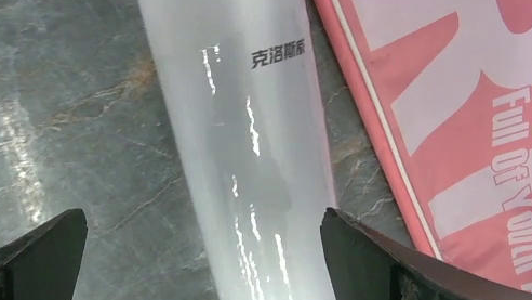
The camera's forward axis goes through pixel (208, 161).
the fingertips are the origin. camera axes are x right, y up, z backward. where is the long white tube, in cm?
(0.7, 7.5, 0.4)

